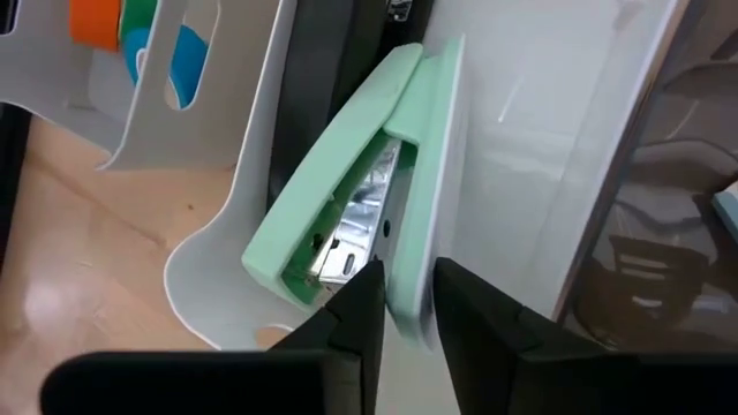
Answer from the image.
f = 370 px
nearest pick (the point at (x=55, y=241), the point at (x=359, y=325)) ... The point at (x=359, y=325)
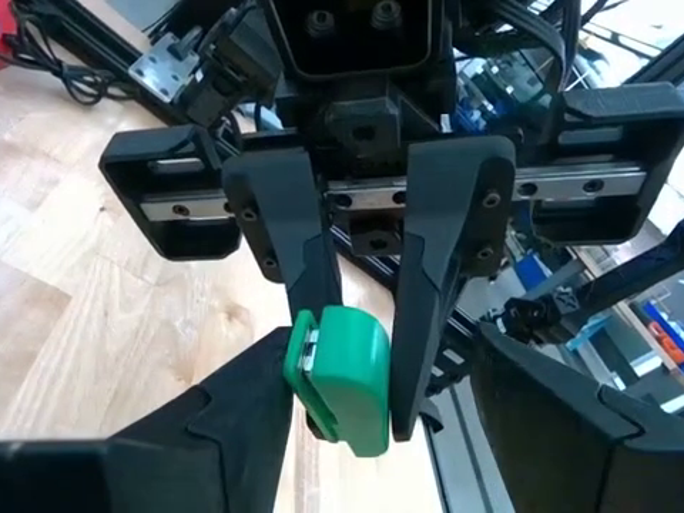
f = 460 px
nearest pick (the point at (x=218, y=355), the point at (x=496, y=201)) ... The point at (x=496, y=201)
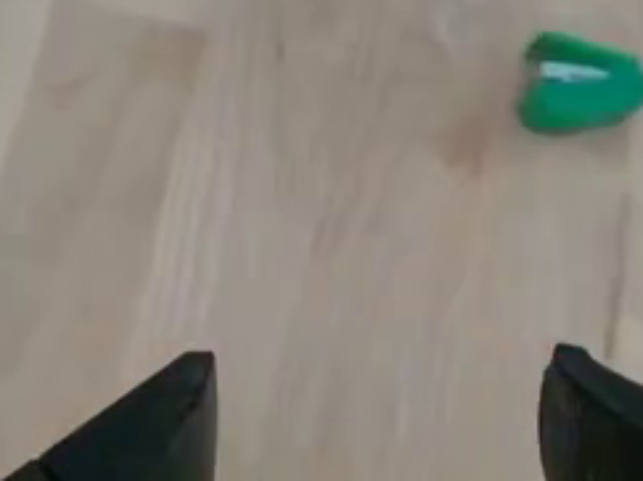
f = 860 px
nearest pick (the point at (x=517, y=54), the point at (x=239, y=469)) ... The point at (x=239, y=469)
